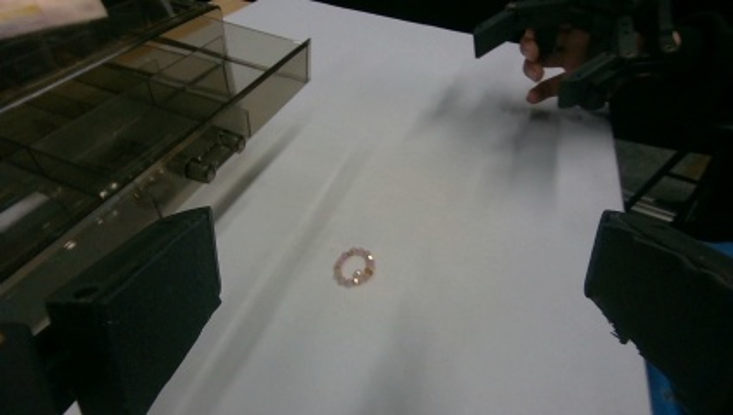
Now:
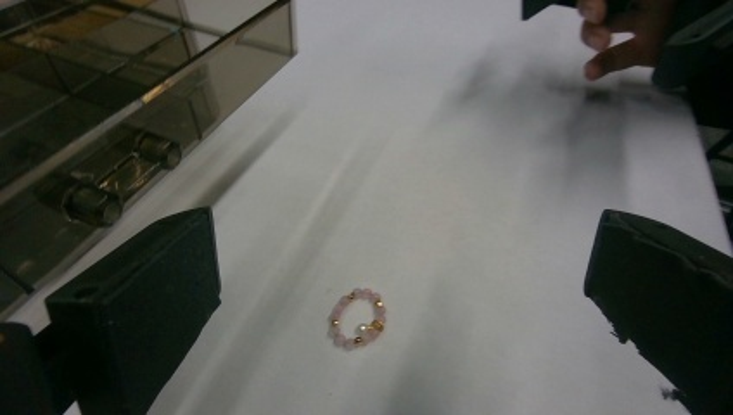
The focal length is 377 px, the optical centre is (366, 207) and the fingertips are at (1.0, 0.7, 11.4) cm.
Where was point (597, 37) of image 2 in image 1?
[533, 71]
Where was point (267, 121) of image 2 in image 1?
[280, 132]
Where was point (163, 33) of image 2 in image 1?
[210, 65]
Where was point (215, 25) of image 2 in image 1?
[246, 58]
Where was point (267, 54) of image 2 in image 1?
[290, 80]
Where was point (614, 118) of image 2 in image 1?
[551, 133]
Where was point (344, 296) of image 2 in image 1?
[344, 253]
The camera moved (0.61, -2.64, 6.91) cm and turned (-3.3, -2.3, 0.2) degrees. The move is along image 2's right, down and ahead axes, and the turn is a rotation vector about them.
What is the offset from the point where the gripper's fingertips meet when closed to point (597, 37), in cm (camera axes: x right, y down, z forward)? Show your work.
Same point in image 1: (533, 71)
Lens distortion: small
With the camera's turn undone = (533, 71) rotated by (3.3, 2.3, -0.2) degrees = (555, 42)
Shift in x = 555 - 597 = -42 px
Pixels from centre = 555 - 366 = 189 px
Depth = (focal length · move right - pixels from centre · move ahead) / shift = (377 · 0.61 - 189 · 6.91) / (-42) = (229.97 - 1305.99) / (-42) = -1076.02 / (-42) = 25.6 cm
Right of the camera ≈ 15.8 cm
Down from the camera ≈ -11.8 cm
Offset = (right, down, depth) - fingertips = (15.8, -11.8, 25.6) - (1.0, 0.7, 11.4) = (14.8, -12.5, 14.2) cm
If I closed now, would that point be between the fingertips? no
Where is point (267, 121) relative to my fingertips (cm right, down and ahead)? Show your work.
Same point in image 1: (280, 132)
Lens distortion: small
With the camera's turn undone = (280, 132) rotated by (3.3, 2.3, -0.2) degrees = (294, 110)
Shift in x = 294 - 267 = 27 px
Pixels from centre = 294 - 366 = -72 px
Depth = (focal length · move right - pixels from centre · move ahead) / shift = (377 · 0.61 - (-72) · 6.91) / 27 = (229.97 - (-497.52)) / 27 = 727.49 / 27 = 26.9 cm
Right of the camera = (x - centre x) · depth / focal length = (267 - 366) · 26.9 / 377 = -7.1 cm
Down from the camera = (y - centre y) · depth / focal length = (121 - 207) · 26.9 / 377 = -6.1 cm
Offset = (right, down, depth) - fingertips = (-7.1, -6.1, 26.9) - (1.0, 0.7, 11.4) = (-8.1, -6.8, 15.5) cm
If I closed now, would that point be between the fingertips? no
